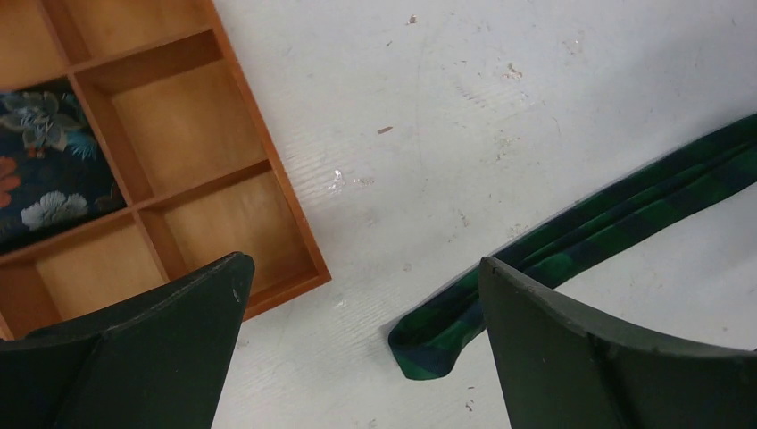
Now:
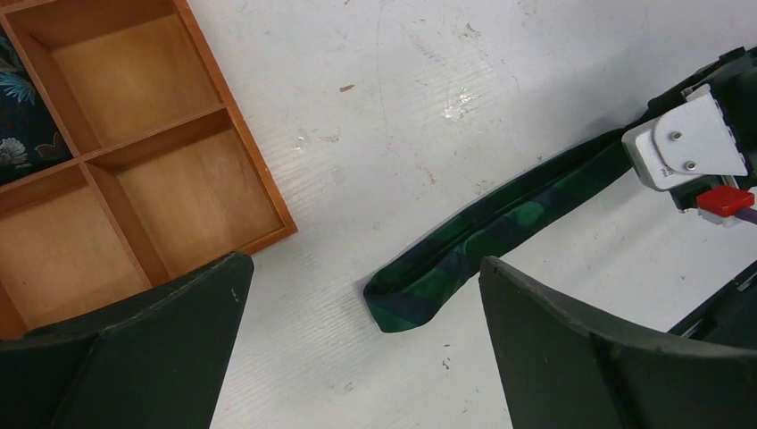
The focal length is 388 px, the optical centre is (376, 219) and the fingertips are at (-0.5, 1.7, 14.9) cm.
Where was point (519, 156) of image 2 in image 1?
[554, 200]
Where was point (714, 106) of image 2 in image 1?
out of view
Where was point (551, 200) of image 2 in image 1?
[580, 253]
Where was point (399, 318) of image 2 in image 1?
[422, 368]
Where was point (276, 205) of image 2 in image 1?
[308, 247]
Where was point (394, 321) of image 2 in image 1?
[416, 370]
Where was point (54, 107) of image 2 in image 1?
[112, 157]
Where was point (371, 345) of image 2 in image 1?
[396, 385]
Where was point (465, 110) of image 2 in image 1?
[502, 152]
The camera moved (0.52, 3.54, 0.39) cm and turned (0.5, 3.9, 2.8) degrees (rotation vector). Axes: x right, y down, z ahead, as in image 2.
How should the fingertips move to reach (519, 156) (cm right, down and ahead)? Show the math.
Match in image 1: (554, 200)
Lens distortion: small
Without the rotation = (554, 200) rotated by (-0.5, -3.9, -2.8) degrees = (522, 196)
Disparity in y = 196 − 156 = 40 px
Pixels from centre = 196 − 219 = -23 px
Depth = (focal length × move down − pixels from centre × move ahead) ÷ disparity = (388 × 3.54 − (-23) × 0.39) ÷ 40 = (1373.52 − (-8.97)) ÷ 40 = 1382.49 ÷ 40 = 34.6 cm
Right of the camera = (x − centre x) × depth ÷ focal length = (519 − 376) × 34.6 ÷ 388 = 12.8 cm
Down from the camera = (y − centre y) × depth ÷ focal length = (156 − 219) × 34.6 ÷ 388 = -5.6 cm
From the fingertips = (right, down, depth) − fingertips = (12.8, -5.6, 34.6) − (-0.5, 1.7, 14.9) = (13.3, -7.3, 19.7) cm
Between the fingers? no
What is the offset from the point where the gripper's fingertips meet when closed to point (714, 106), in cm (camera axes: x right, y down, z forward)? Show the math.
Match in image 1: out of view, so can't triangulate
Depth by eye ≈ 21.5 cm
Right of the camera ≈ 19.1 cm
Down from the camera ≈ -6.3 cm
From the fingertips = (right, down, depth) − fingertips = (19.1, -6.3, 21.5) − (-0.5, 1.7, 14.9) = (19.6, -8.0, 6.6) cm
Between the fingers? no
